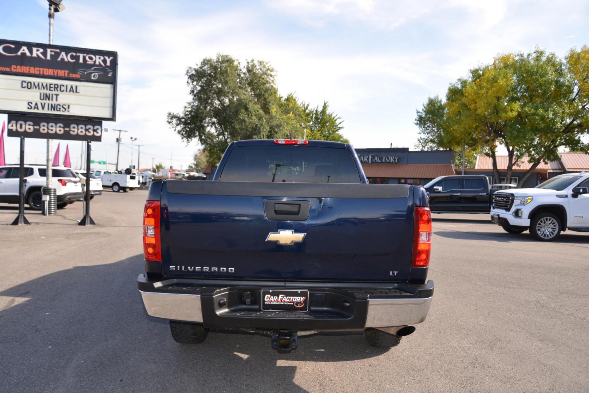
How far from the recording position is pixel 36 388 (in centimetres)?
300

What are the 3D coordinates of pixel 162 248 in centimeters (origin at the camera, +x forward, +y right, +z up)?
(300, -97, -38)

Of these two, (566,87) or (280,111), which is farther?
(280,111)

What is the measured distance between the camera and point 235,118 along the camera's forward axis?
1512 inches

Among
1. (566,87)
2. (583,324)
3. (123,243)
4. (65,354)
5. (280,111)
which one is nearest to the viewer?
(65,354)

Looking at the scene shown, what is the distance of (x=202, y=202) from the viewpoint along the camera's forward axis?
2.98 meters

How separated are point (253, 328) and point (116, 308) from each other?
2.81 metres

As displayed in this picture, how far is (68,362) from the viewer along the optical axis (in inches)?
136

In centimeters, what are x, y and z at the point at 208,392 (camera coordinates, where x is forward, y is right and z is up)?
(301, -63, -144)

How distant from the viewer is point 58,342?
387cm

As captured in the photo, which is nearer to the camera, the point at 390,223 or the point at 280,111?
the point at 390,223

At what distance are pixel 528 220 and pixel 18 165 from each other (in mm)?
18855

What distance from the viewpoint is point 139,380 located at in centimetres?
318

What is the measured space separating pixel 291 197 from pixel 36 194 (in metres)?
17.2

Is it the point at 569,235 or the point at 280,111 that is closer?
the point at 569,235

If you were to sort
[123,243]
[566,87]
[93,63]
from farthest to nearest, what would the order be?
1. [566,87]
2. [93,63]
3. [123,243]

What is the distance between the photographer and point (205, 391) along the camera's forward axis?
3.03 m

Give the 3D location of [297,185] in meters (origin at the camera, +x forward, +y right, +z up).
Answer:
(2.99, 0.02, 0.08)

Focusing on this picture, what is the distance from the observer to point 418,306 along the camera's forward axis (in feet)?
9.61

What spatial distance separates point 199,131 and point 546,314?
38.5 metres

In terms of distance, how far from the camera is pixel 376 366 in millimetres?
3531

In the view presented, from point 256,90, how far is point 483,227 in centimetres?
3015

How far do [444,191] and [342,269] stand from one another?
15.7 metres
